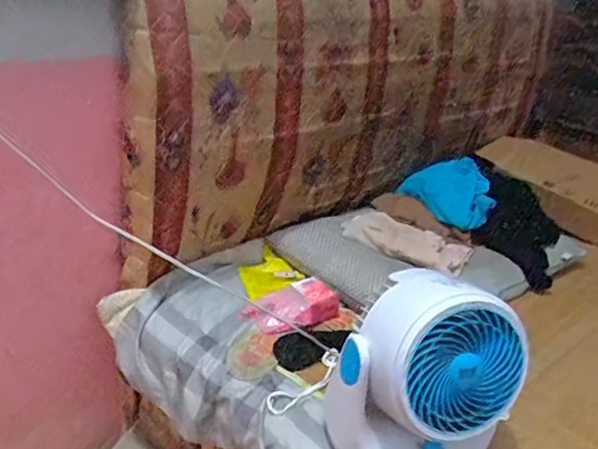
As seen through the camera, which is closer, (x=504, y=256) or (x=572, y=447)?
(x=572, y=447)

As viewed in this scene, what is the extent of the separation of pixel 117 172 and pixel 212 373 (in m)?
0.365

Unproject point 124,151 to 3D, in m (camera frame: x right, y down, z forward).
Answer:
(-0.282, -0.117, 0.895)

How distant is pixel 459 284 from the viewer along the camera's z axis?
0.684 meters

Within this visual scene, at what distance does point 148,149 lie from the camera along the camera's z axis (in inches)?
34.44

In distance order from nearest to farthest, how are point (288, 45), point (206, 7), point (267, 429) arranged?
point (267, 429) < point (206, 7) < point (288, 45)

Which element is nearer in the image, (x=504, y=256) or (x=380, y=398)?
(x=380, y=398)

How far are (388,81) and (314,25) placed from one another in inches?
9.45

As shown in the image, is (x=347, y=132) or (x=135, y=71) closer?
(x=135, y=71)

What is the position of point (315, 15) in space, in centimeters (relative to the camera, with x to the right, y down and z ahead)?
(3.0, -40.1, 111.3)

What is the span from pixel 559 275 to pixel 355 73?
63.5cm

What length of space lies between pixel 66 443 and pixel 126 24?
31.53 inches

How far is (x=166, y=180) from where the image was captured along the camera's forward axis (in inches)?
35.16

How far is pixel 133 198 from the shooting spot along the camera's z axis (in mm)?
915

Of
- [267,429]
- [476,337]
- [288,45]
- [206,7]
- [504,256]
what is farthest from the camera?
[504,256]

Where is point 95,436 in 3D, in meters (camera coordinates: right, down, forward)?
(-0.418, 0.433, 1.083)

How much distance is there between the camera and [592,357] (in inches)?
44.15

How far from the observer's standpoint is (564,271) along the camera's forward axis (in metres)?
1.270

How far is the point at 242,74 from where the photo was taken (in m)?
0.931

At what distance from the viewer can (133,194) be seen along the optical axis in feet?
2.993

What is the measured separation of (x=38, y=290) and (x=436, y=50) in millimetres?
909

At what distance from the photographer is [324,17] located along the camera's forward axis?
3.620 ft

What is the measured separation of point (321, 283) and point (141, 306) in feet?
1.073
